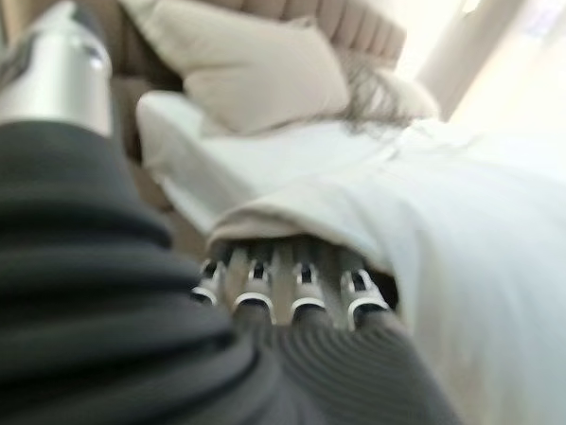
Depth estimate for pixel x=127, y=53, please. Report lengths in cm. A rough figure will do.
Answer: 64 centimetres
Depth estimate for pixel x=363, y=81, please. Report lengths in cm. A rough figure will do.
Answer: 106 centimetres
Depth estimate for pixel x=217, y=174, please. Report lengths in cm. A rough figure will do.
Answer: 55 centimetres
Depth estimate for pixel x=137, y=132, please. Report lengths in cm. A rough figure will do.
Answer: 68 centimetres
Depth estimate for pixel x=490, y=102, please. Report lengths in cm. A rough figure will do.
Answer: 268 centimetres
